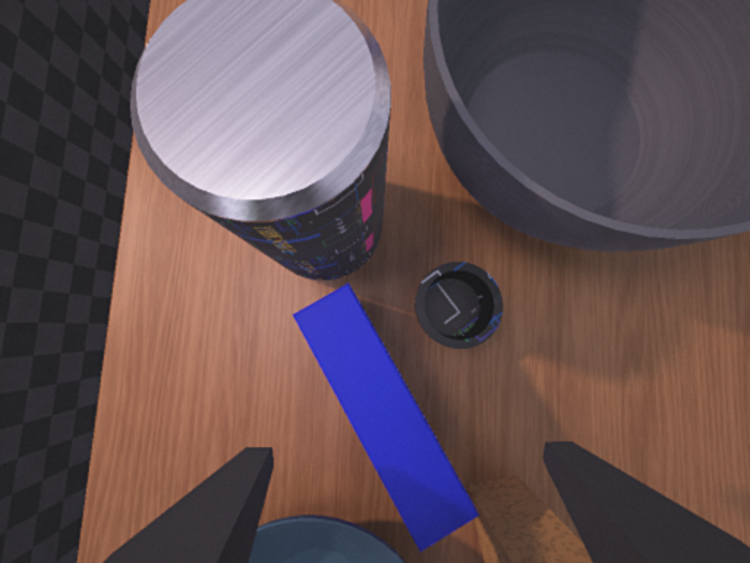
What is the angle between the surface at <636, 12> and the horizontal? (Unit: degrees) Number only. 59
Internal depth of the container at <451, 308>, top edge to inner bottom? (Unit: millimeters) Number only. 19
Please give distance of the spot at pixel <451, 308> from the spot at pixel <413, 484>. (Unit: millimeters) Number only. 96
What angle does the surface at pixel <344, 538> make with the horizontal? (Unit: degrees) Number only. 40
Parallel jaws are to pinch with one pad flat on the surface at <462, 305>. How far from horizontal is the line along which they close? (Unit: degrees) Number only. 90
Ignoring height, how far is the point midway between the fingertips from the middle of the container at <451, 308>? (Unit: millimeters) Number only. 57
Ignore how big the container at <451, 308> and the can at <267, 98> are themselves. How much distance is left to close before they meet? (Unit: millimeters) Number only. 30
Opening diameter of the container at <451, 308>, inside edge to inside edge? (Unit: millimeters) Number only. 35
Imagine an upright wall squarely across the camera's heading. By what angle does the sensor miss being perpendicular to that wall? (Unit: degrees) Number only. 7
